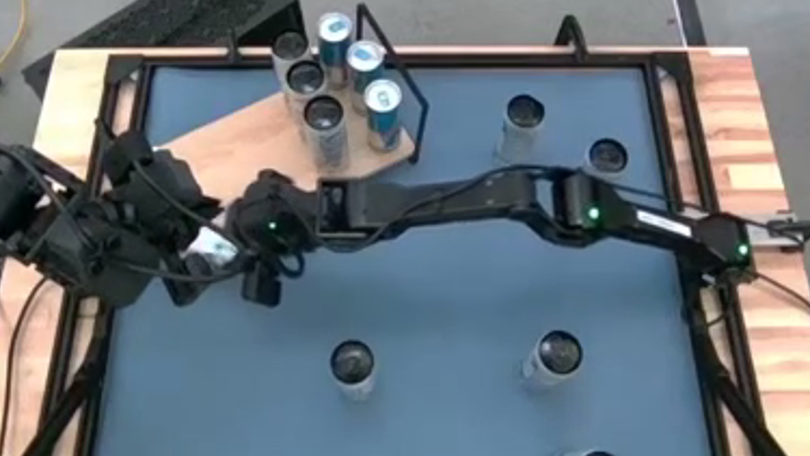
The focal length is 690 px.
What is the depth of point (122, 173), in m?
0.70
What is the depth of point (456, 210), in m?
0.78
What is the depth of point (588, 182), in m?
0.81
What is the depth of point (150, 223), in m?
0.64
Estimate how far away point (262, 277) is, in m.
0.89
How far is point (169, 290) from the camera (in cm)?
66.6
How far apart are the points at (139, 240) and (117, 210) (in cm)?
8.8
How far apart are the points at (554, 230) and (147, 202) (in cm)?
43.6
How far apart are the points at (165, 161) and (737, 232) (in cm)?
73.2
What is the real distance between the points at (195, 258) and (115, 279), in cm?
11.1
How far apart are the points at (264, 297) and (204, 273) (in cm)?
24.3
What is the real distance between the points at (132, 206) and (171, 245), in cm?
6.2
